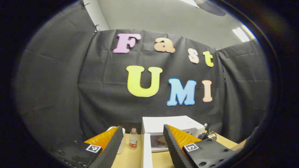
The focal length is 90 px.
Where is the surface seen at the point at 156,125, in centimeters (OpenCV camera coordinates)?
(5.5, 31.2, 50.8)

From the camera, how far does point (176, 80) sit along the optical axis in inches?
34.73

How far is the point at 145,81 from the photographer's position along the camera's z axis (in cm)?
83.1

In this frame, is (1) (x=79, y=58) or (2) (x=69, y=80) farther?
(1) (x=79, y=58)

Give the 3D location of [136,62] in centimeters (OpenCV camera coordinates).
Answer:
(-12.9, -24.8, 84.7)

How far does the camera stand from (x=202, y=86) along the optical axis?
92.2 cm

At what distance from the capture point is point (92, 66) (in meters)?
0.719

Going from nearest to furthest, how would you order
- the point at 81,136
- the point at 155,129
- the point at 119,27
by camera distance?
the point at 155,129, the point at 81,136, the point at 119,27

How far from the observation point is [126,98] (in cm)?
75.3

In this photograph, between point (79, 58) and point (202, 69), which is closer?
point (79, 58)

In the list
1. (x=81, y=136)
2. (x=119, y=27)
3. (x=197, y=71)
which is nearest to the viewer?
(x=81, y=136)

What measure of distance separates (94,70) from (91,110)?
0.460 m

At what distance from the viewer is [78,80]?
646mm

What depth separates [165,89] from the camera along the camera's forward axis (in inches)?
33.40

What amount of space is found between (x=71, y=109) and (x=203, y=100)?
144.0cm

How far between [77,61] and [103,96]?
49.4 cm

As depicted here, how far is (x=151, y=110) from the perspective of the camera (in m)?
0.788

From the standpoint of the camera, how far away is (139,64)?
84.9 cm

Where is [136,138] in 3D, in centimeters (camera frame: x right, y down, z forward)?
(-8.1, 44.2, 48.7)

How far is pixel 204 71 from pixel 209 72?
0.101 meters

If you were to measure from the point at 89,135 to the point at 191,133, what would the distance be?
1.035m

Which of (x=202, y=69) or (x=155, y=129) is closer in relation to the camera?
(x=155, y=129)

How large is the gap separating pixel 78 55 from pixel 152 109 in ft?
3.171
